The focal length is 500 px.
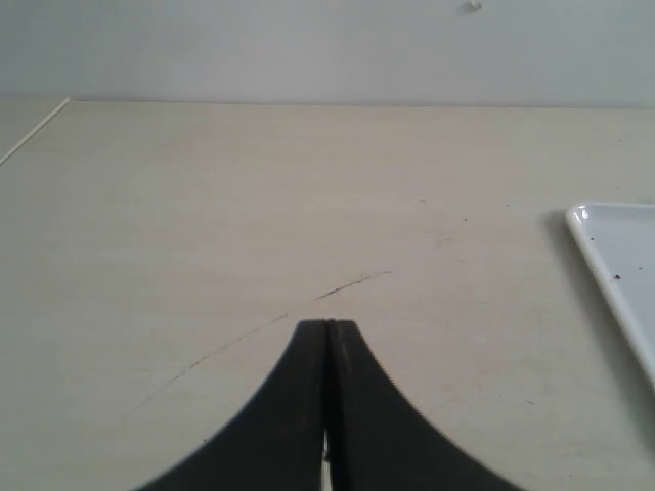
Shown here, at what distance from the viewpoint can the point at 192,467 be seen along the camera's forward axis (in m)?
0.062

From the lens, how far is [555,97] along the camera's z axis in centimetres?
66.6

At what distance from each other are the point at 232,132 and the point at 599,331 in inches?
17.09

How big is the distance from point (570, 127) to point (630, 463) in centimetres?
44.4

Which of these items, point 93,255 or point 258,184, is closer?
point 93,255

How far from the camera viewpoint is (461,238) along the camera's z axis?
43.8 cm

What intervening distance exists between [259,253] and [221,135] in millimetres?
229

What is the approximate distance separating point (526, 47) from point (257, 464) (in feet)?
2.182

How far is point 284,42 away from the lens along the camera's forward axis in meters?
0.629

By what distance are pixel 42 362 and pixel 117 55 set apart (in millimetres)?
447

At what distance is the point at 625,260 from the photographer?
412mm

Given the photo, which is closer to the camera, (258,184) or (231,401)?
(231,401)

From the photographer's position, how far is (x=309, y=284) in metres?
0.390

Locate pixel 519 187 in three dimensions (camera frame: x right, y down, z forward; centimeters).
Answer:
(19.4, -3.5, 50.6)

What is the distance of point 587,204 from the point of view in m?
0.466

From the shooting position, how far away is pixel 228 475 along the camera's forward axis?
0.198ft

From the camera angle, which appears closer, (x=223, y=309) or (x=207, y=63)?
(x=223, y=309)

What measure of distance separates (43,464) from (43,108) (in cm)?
51.0

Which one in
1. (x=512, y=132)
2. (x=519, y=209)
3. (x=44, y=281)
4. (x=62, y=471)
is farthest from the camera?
(x=512, y=132)

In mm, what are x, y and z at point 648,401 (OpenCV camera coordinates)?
(196, 109, 309)

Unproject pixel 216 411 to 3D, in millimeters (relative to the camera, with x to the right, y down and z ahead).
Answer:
(-65, 113, 302)

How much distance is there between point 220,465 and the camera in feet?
0.205

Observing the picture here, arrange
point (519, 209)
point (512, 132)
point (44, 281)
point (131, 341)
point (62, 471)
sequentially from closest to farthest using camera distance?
point (62, 471) < point (131, 341) < point (44, 281) < point (519, 209) < point (512, 132)
